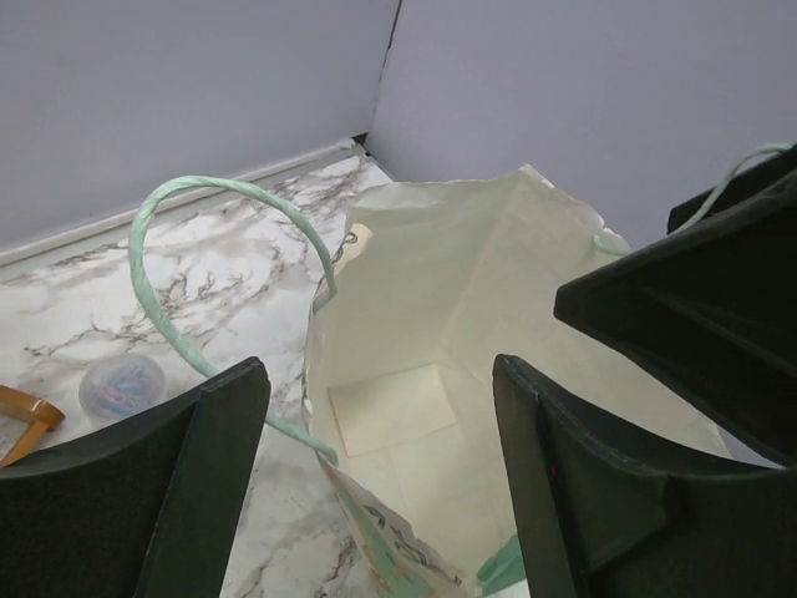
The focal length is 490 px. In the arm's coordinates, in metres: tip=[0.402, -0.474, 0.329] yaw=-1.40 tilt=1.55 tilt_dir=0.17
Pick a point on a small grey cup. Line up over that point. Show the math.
Small grey cup: at (121, 386)
Spot straight below the gripper: (281, 565)
Offset right in the picture ≈ -0.143 m
Offset up in the picture ≈ 0.107 m
Picture right, in the arm's axes = (cos(yaw), sin(yaw)) = (cos(-1.40), sin(-1.40)) = (0.170, -0.985)
Picture up, in the arm's axes = (-sin(yaw), cos(yaw)) = (0.985, 0.170)
Move = offset right * picture right + offset up * picture up = -0.143 * (0.170, -0.985) + 0.107 * (0.985, 0.170) = (0.081, 0.159) m
New position = tip + move = (0.402, -0.474) + (0.081, 0.159) = (0.483, -0.315) m
Distance to move = sqrt(0.081^2 + 0.159^2) = 0.178 m
Lined up already (within 0.02 m)? 0.178 >= 0.02, so no
